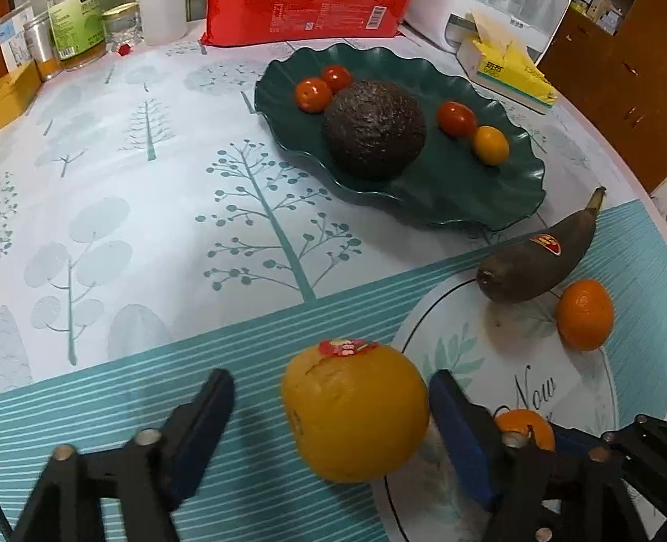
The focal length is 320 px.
1. How far does the camera sit from the spot at 119,327? Measure in millimeters.
126 mm
2. Report the depth value at the spot at 340,168. Measure in millimeters.
165 mm
3. Which is the more distant of the spot at 449,217 and the spot at 359,453?
the spot at 449,217
4. Work out how far the spot at 89,97 is from the camera's viewpoint. Measure in millimeters.
218 mm
5. What's the spatial distance between the spot at 157,150 and the spot at 449,217? Measure in millimeters.
196 mm
